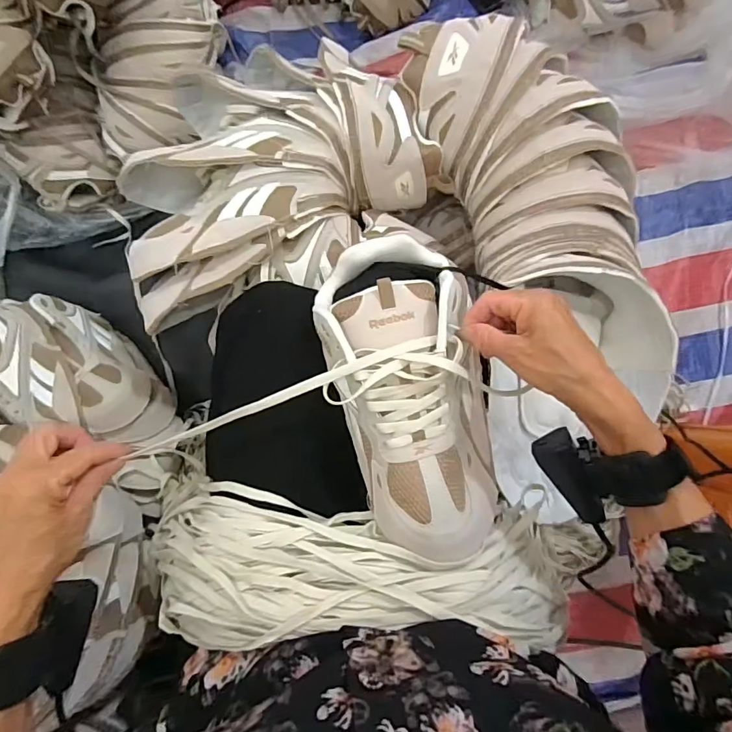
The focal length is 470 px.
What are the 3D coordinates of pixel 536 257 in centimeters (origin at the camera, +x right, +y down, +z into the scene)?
(16.7, -10.6, 45.7)

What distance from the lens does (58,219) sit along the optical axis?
2.293 feet

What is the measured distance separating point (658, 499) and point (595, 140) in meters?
0.357

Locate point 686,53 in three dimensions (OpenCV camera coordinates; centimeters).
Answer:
(51.9, -50.6, 75.8)

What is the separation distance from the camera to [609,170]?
0.512m

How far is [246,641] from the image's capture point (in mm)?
362

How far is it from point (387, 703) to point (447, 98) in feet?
1.656

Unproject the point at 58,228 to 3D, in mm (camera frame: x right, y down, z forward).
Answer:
(-462, -207, 701)

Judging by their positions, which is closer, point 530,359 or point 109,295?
point 530,359

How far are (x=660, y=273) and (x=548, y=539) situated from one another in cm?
44.4

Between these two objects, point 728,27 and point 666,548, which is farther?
point 728,27

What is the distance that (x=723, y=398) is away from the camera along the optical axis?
0.707 meters

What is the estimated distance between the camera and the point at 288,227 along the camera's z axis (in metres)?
0.478

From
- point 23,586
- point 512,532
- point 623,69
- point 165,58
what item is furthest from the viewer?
point 623,69

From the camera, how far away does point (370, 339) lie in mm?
377

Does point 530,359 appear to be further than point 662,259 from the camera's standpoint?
No

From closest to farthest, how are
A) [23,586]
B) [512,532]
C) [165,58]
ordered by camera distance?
[23,586] < [512,532] < [165,58]

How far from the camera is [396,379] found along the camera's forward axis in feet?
1.229

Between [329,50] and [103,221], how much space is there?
436mm

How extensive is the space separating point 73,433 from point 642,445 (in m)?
0.405

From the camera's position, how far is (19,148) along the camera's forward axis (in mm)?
640

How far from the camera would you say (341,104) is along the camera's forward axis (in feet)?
1.567

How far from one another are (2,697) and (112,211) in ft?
2.073
